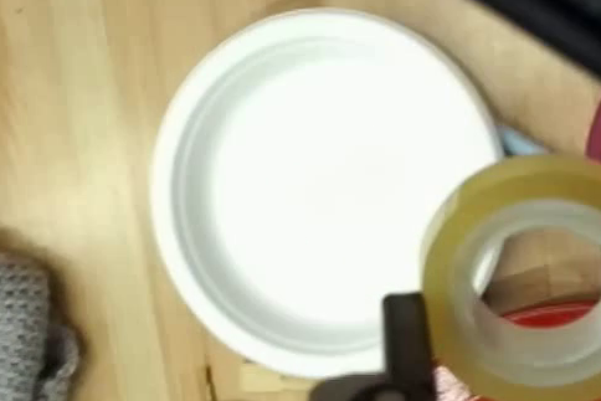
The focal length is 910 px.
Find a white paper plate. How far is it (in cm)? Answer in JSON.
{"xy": [327, 132], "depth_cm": 39.3}
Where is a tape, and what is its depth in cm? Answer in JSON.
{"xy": [530, 368], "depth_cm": 18.1}
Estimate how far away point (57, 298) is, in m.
0.452
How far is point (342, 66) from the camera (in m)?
0.381
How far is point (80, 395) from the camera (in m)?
0.456
